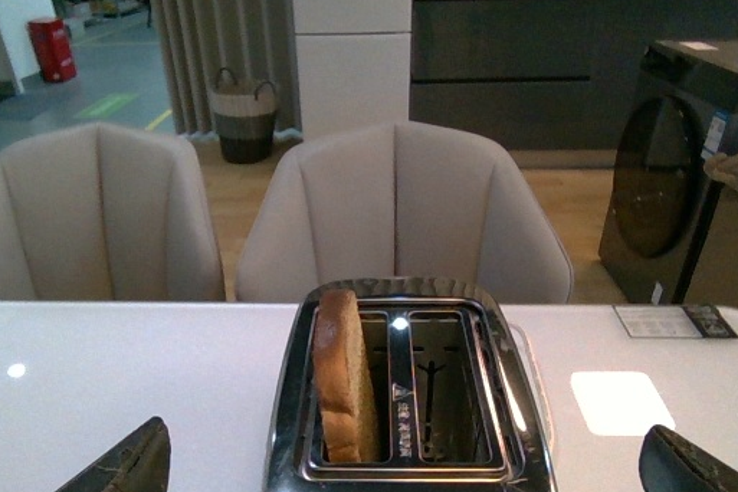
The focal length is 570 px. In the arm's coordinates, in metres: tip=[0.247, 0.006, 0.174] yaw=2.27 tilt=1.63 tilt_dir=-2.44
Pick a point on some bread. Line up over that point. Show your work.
Bread: pixel (340, 373)
Where the gripper would land: below the picture
Gap right in the picture ≈ -0.021 m
Gap up in the picture ≈ 0.171 m
Picture right, in the arm's axes = (cos(yaw), sin(yaw)) = (cos(2.27), sin(2.27)) = (-0.644, 0.765)
Picture up, in the arm's axes = (-sin(yaw), cos(yaw)) = (-0.765, -0.644)
Move = gap right × picture right + gap up × picture up = -0.021 × (-0.644, 0.765) + 0.171 × (-0.765, -0.644) = (-0.117, -0.126) m
New position = tip + move = (0.247, 0.006) + (-0.117, -0.126) = (0.130, -0.120) m
Distance to move = √((-0.117)² + (-0.126)²) = 0.172 m
Lined up before the move (within 0.02 m)? 0.172 ≥ 0.02, so no
